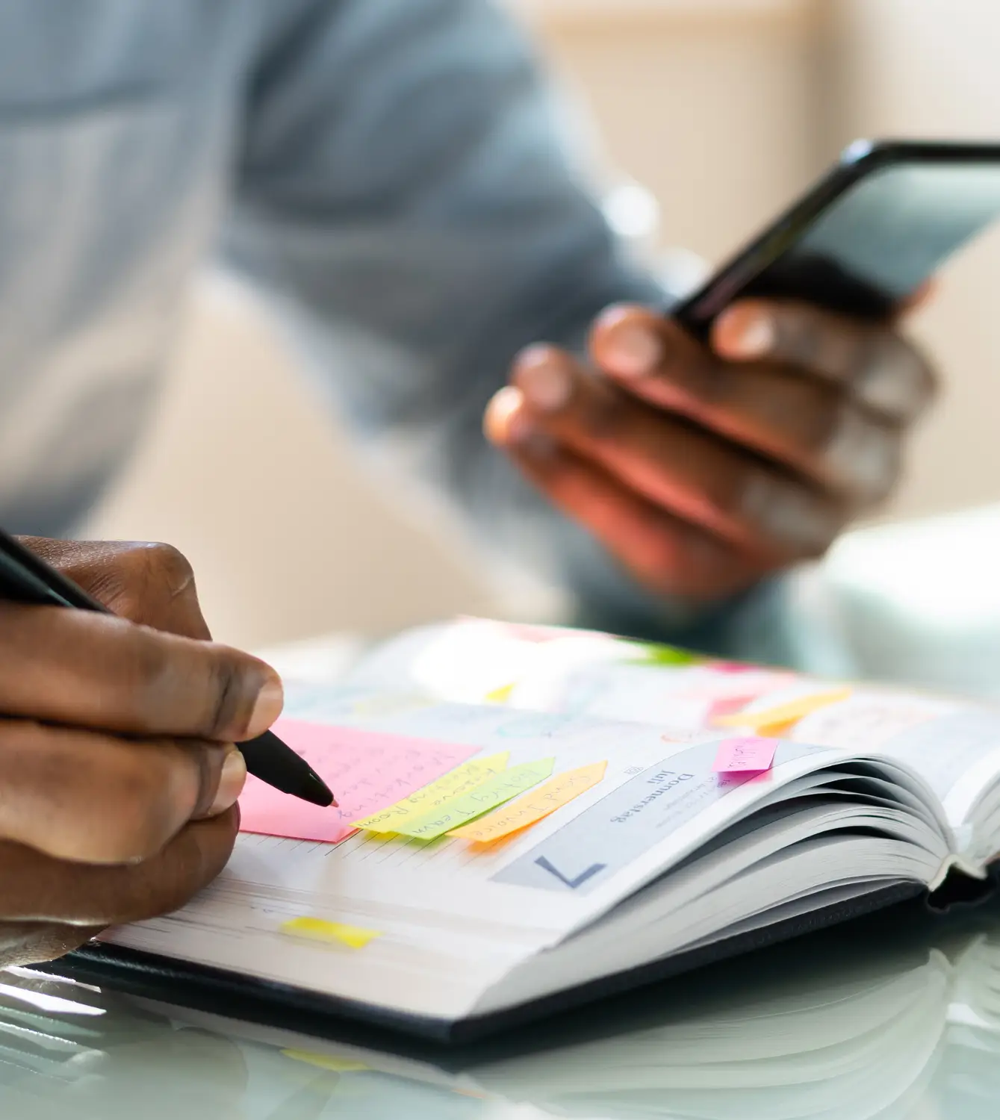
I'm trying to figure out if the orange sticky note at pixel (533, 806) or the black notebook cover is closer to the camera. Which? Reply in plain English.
The closer one is the black notebook cover.
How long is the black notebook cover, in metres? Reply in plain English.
I'd guess 0.194 metres.
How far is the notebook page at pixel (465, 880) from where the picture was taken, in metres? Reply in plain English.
Close to 0.455 metres.
